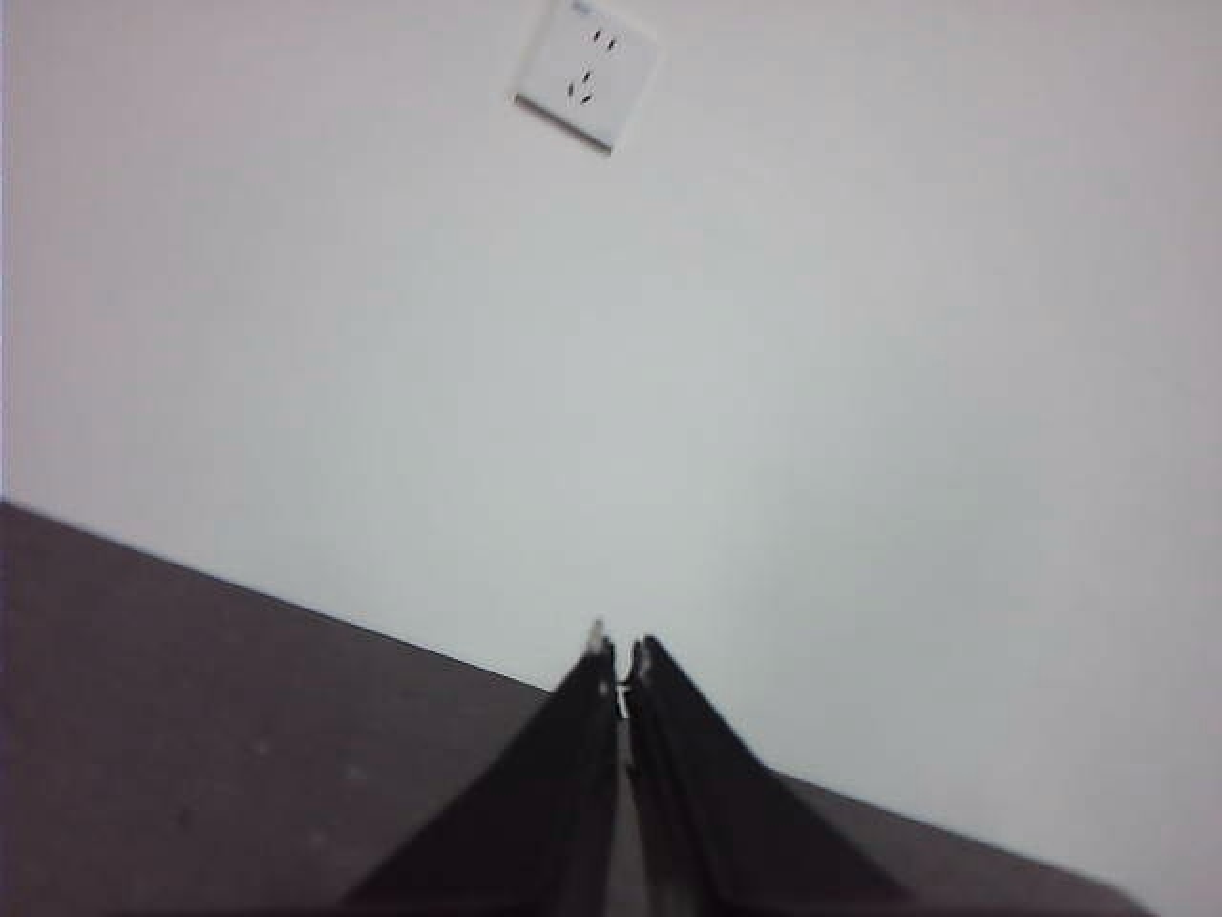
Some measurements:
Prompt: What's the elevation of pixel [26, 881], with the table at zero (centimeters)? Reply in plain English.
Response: It's 0.0 centimetres up.

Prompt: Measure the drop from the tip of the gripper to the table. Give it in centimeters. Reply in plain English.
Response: The tips are 34.6 centimetres up.

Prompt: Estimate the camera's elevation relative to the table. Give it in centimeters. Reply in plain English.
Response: The camera is at 39.6 centimetres.

